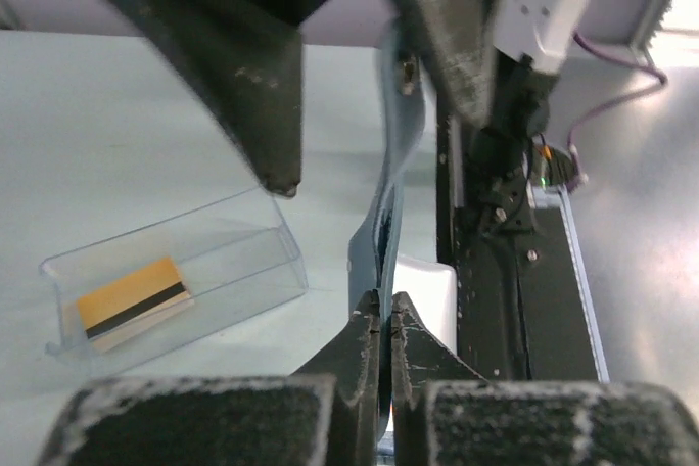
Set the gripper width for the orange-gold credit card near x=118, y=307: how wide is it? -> Around 5.4 centimetres.
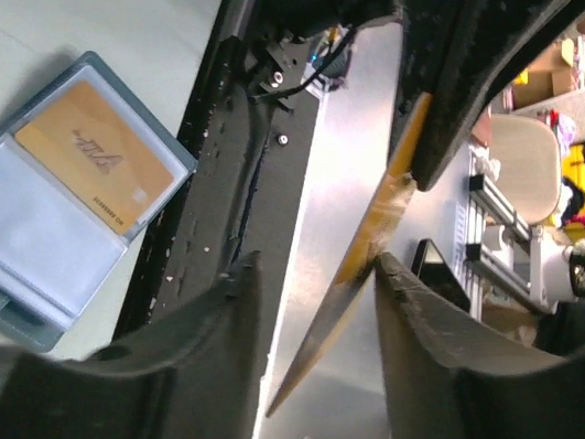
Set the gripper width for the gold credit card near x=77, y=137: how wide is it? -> Around 5.3 centimetres.
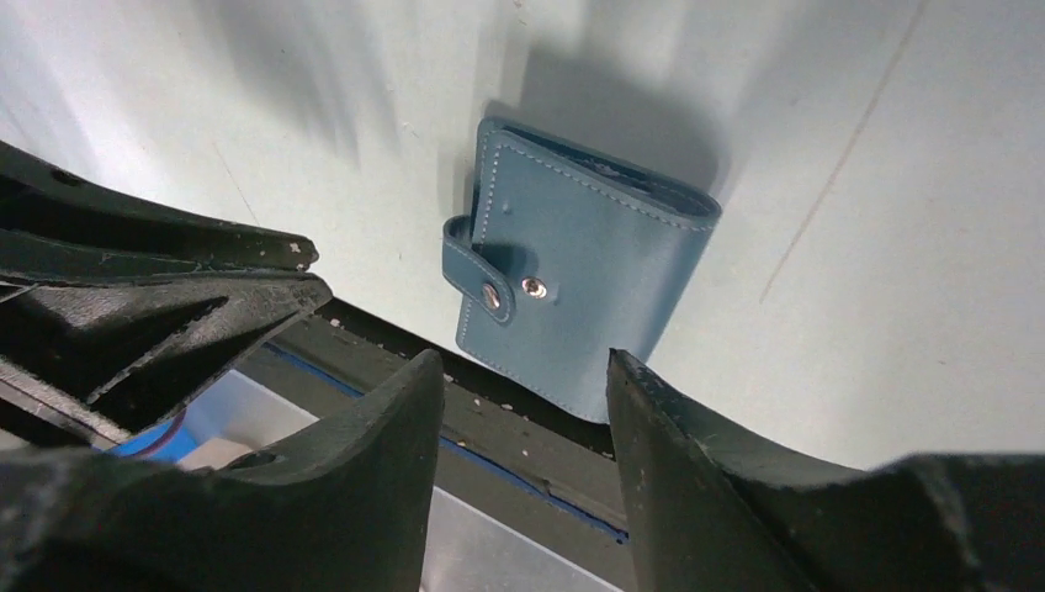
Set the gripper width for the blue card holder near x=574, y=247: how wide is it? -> Around 8.5 centimetres.
